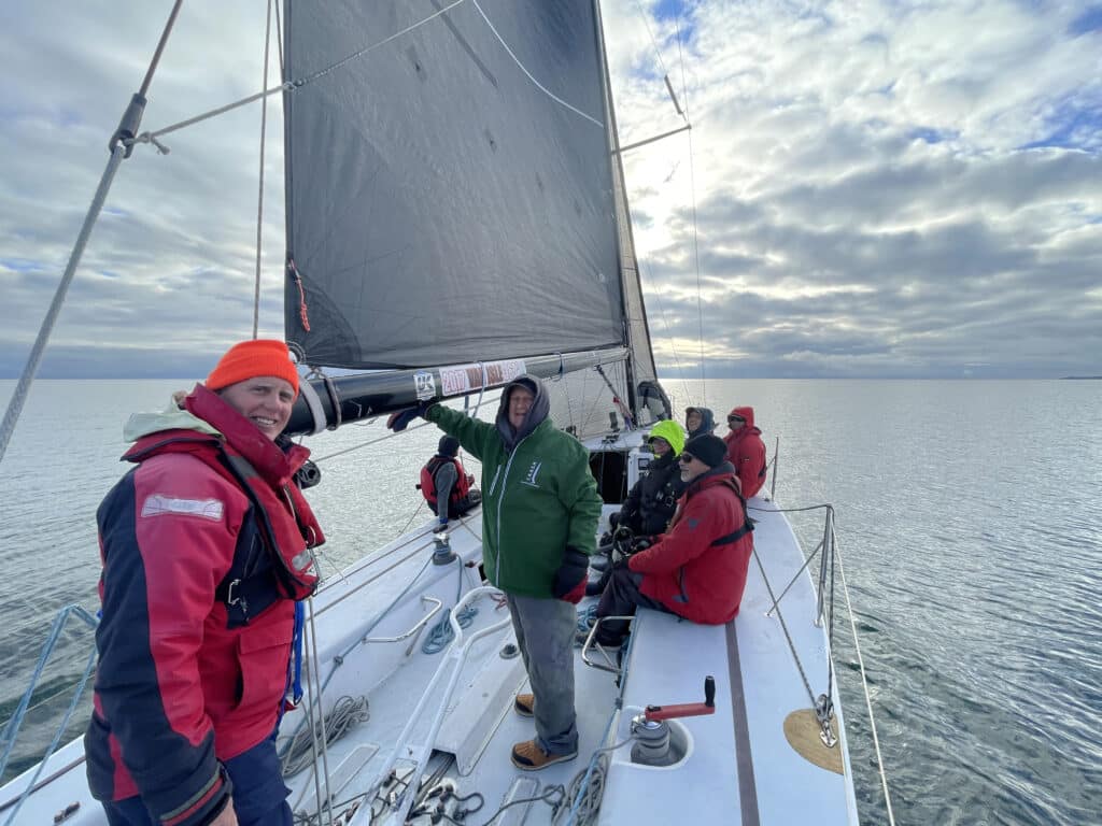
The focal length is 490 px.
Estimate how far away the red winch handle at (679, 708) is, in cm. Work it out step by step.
Opposite edges: (644, 720), (715, 683)
True span ~ 26.4 cm
Span in pixels = sqrt((715 - 644)**2 + (720 - 683)**2) = 80 px
Distance = focal length * true span / span in pixels = 490 * 26.4 / 80 = 161.7 cm
